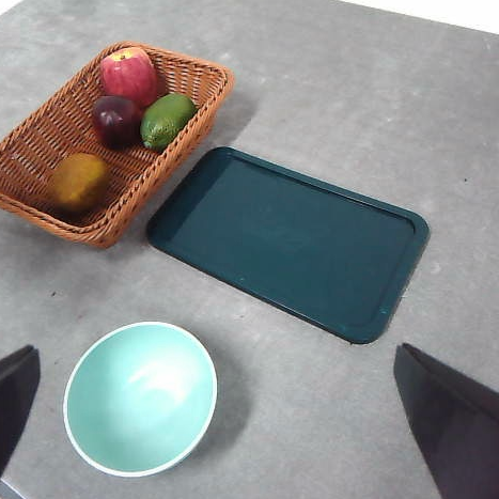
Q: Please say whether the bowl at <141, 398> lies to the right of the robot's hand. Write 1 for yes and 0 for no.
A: 0
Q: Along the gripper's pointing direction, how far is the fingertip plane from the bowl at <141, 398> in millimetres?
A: 247 mm
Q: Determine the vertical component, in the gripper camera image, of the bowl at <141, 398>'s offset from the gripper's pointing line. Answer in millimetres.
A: down by 211 mm
